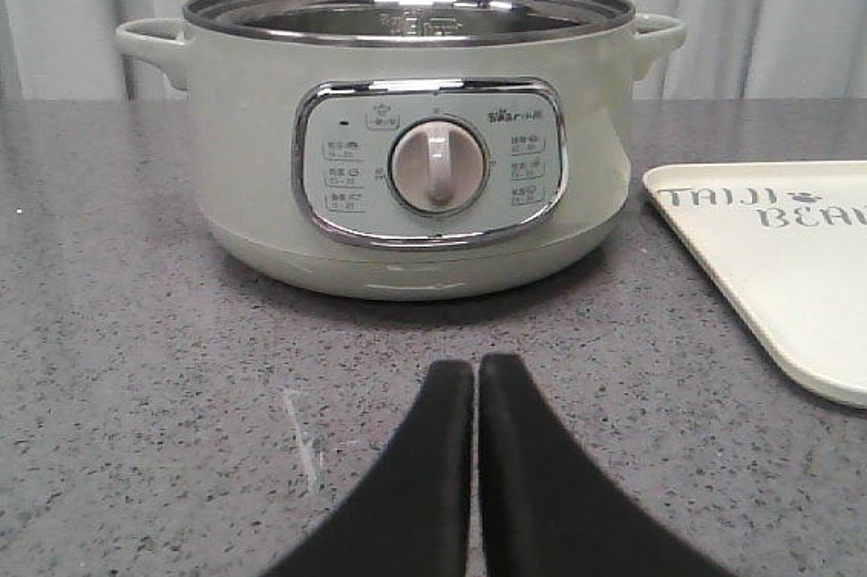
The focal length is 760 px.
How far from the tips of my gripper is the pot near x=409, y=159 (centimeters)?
approx 19.9 centimeters
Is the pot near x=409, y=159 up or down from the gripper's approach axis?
down
